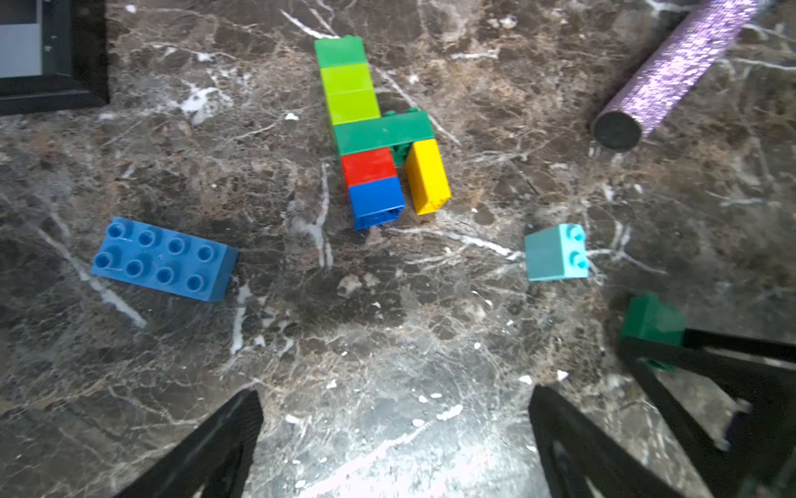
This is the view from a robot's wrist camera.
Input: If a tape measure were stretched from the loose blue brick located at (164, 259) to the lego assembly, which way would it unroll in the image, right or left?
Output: Right
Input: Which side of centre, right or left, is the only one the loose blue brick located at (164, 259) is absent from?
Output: Right
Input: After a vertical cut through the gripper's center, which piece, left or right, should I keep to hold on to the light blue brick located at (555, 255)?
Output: Right
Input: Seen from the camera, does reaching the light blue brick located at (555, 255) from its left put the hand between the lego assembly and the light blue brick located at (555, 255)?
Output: Yes
